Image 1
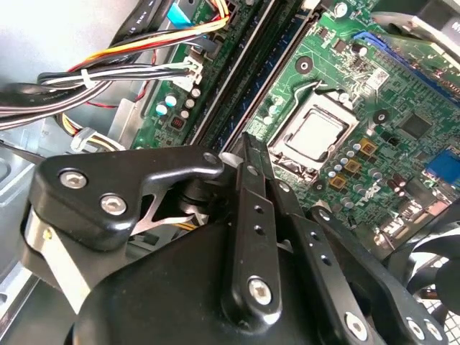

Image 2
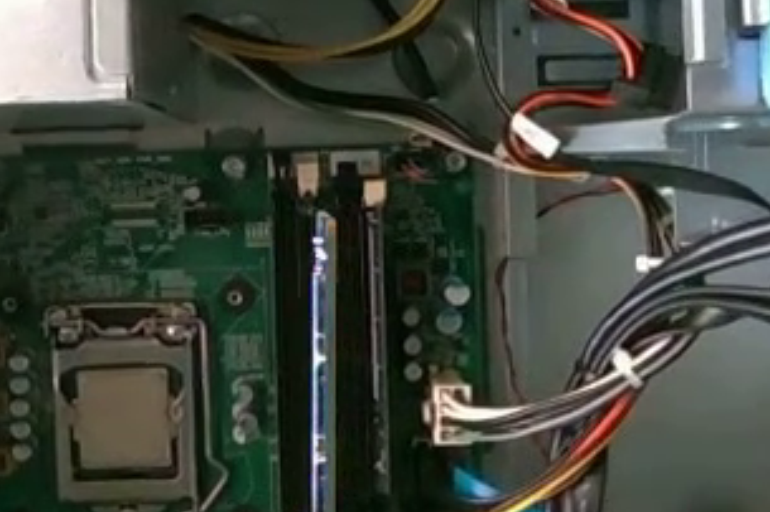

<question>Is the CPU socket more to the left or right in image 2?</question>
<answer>left</answer>
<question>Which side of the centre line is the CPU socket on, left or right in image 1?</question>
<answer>right</answer>
